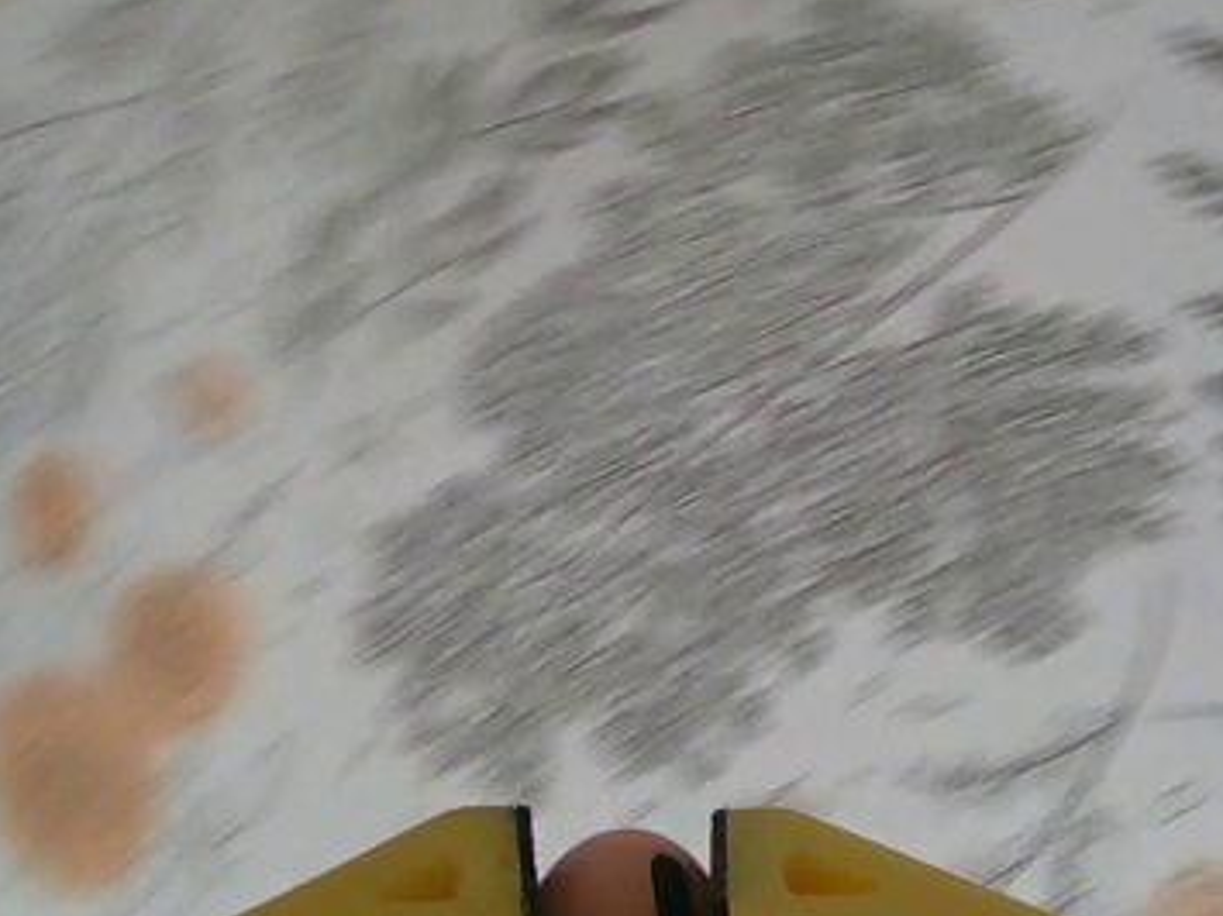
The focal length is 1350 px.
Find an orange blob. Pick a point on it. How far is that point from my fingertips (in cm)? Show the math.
Where the fingertips would meet: pixel (623, 879), depth ≈ 9.3 cm
Orange blob: pixel (177, 642), depth ≈ 26.1 cm
Ahead = object depth - fingertip depth = 26.1 - 9.3 = 16.8 cm
Right of the fingertips ≈ -8.5 cm
Down from the fingertips ≈ 1.8 cm
Distance = √(ahead² + right² + down²) = √(16.8² + (-8.5)² + 1.8²) = 18.9 cm
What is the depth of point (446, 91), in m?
0.235
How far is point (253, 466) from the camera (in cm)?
25.3
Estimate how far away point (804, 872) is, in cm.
8.1
